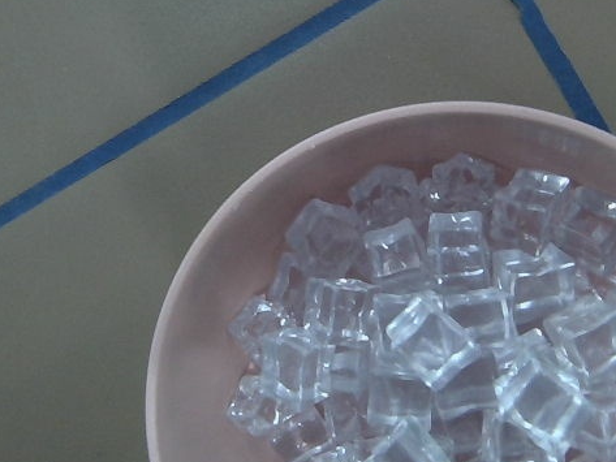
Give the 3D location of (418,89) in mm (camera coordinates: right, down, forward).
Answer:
(52, -67, 280)

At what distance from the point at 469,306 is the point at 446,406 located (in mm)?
38

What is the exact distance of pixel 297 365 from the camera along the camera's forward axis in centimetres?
23.8

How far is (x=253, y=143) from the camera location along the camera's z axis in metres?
0.30

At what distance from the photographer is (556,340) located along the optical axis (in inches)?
8.47

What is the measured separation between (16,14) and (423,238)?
24.6 cm

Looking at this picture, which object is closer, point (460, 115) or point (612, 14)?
point (460, 115)

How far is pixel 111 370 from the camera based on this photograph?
31.8 centimetres

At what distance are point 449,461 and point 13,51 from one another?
11.42 inches

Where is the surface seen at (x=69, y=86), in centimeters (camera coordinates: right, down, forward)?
(-12.4, -7.5, 31.3)

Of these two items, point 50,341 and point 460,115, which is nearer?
point 460,115

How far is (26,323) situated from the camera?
1.067 feet

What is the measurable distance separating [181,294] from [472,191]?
0.377ft

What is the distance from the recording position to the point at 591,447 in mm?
211

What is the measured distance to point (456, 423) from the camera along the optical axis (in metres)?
0.23

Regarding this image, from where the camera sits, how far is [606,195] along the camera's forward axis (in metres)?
0.21

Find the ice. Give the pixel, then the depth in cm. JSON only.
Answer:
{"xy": [456, 357], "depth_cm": 20.5}

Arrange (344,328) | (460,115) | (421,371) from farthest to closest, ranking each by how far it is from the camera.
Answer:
1. (344,328)
2. (421,371)
3. (460,115)
